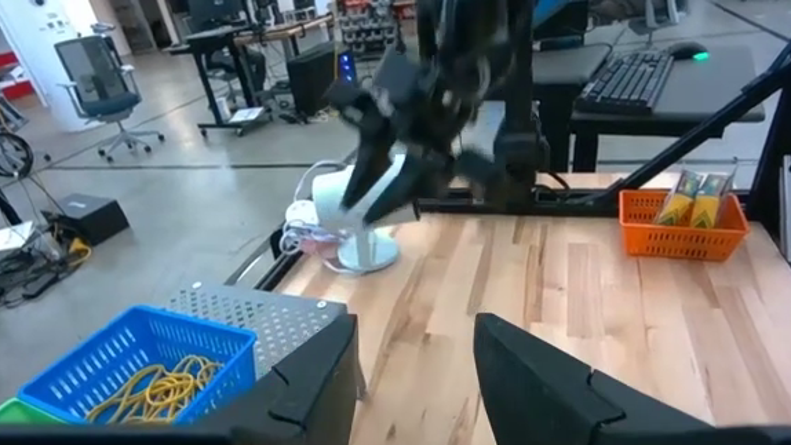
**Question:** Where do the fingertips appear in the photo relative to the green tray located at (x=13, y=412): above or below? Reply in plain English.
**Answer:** In the photo, the fingertips are above the green tray located at (x=13, y=412).

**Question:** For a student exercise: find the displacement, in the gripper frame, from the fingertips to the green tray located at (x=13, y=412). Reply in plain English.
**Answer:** 287 millimeters to the left, 173 millimeters down and 175 millimeters forward in the gripper frame.

